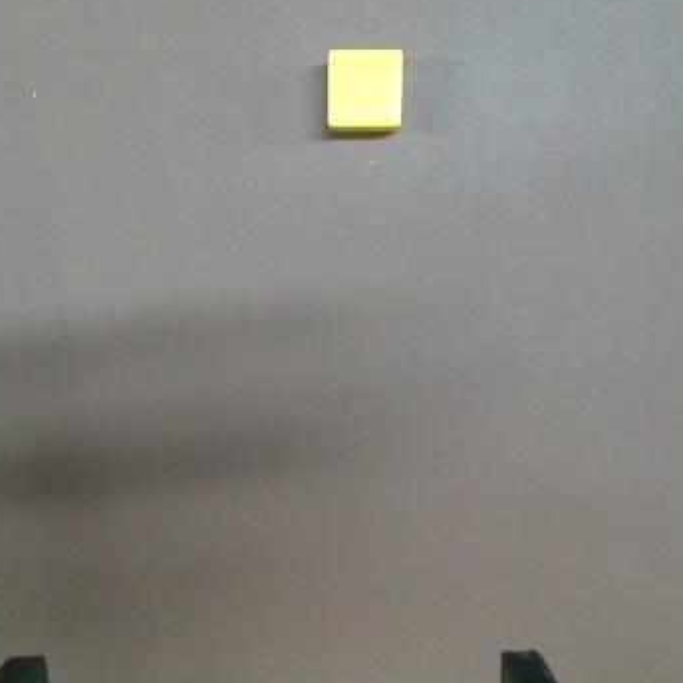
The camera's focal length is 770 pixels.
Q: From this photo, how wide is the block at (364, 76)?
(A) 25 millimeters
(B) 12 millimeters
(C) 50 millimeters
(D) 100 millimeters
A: (C)
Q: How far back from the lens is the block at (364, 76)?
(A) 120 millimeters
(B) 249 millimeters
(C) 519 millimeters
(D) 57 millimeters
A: (C)
